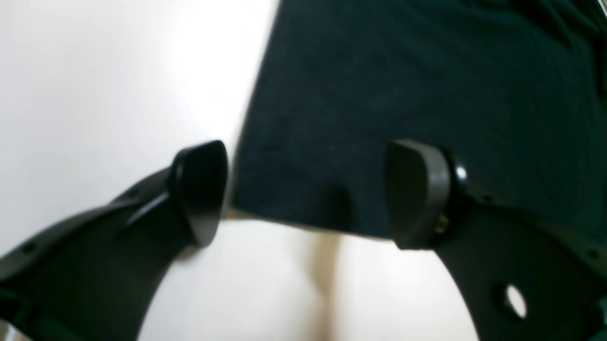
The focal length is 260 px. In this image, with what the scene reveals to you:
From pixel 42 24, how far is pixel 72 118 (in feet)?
0.12

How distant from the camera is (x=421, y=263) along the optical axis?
16.1 centimetres

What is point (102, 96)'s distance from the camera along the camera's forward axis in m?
0.10

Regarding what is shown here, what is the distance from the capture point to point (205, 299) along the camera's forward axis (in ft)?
0.37

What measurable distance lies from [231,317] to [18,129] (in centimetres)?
10.9

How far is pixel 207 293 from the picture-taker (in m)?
0.11

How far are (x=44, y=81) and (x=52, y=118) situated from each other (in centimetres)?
1.4

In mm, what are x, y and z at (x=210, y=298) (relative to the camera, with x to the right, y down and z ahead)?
(-43, 55, 113)

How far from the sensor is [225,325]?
0.11m

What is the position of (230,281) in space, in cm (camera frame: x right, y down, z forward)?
(-3.6, 4.9, 11.7)

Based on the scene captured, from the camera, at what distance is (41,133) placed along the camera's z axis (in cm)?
9.1

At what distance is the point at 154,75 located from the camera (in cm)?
10.9

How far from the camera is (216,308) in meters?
0.11

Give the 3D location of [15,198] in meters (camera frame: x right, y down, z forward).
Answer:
(-0.101, 0.009, 0.087)

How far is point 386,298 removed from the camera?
0.15 meters
